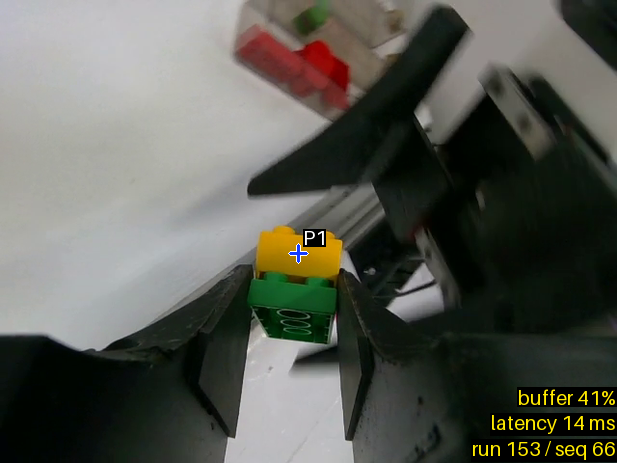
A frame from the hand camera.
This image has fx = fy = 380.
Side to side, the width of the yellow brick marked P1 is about 1.6 cm.
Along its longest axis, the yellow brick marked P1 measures 3.2 cm.
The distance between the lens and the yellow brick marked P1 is 14.4 cm.
